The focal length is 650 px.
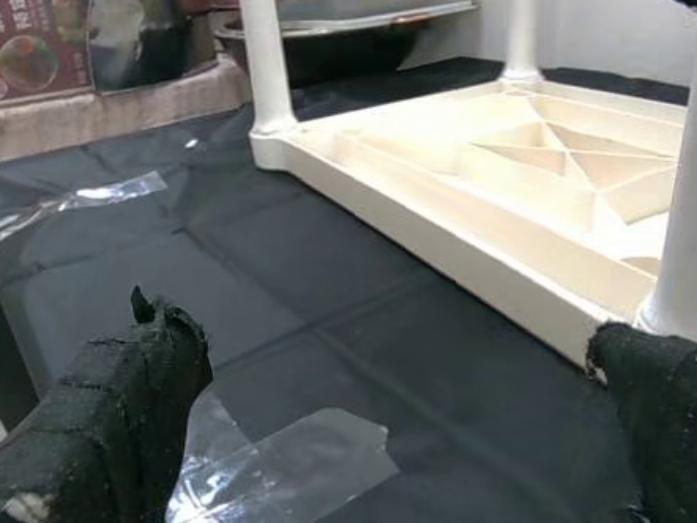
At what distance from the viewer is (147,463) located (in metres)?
0.079

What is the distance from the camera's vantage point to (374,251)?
451mm

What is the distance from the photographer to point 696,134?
0.211 m

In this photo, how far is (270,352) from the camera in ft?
1.161

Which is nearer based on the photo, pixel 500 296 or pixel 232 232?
pixel 500 296

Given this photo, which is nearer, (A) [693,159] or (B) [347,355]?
(A) [693,159]

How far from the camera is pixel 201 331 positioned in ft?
0.335

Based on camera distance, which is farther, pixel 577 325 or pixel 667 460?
pixel 577 325

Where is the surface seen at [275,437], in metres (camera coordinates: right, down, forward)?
(-0.033, 0.080, 0.294)

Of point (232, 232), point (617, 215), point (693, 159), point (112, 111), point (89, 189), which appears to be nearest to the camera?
point (693, 159)

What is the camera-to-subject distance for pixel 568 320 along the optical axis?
0.315m

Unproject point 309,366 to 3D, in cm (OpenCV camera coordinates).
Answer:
(-2.0, 5.6, 34.0)

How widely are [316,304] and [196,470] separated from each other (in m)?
0.139

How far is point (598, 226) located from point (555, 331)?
13.4 centimetres

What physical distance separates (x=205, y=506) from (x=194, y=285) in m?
0.191

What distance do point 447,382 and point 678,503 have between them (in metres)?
0.240

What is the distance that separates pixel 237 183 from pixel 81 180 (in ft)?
0.557

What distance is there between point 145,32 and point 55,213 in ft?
2.087

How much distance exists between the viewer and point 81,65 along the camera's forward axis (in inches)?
41.26

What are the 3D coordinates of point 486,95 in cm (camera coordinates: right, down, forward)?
(14.6, -17.5, 67.3)

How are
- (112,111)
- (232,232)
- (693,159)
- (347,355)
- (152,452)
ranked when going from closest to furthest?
(152,452), (693,159), (347,355), (232,232), (112,111)

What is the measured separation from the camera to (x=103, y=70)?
1050 mm

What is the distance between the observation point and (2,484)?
6.1cm
